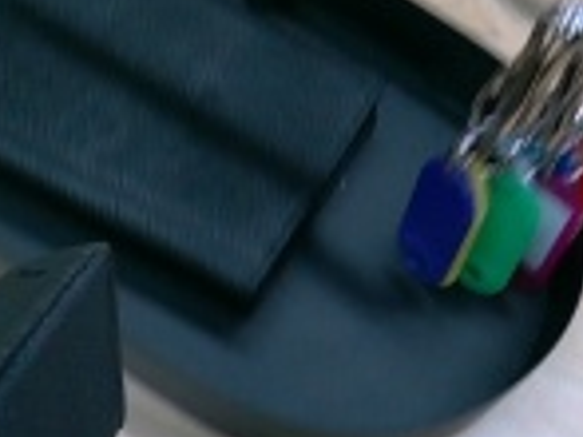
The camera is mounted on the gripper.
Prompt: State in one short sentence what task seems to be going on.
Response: Small everyday items seem to be getting picked up from or put into a container.

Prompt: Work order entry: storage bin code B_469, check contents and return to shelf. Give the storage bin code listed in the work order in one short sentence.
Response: The storage bin code is B_469.

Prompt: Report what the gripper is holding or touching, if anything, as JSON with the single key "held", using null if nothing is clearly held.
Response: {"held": null}

Prompt: The spot seen at (37, 49) — depth?
Response: 28.1 centimetres

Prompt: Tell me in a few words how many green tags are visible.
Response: One green tag

